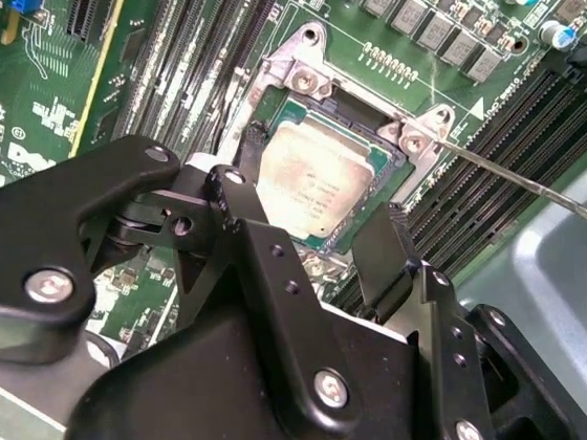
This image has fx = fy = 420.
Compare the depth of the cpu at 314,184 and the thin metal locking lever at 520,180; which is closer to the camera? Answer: thin metal locking lever
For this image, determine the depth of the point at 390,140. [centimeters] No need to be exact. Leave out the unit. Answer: 16
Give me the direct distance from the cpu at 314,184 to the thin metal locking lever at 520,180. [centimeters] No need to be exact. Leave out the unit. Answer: 7
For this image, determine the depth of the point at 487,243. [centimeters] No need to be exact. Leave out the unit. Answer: 18
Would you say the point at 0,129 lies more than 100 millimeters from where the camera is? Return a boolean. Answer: true
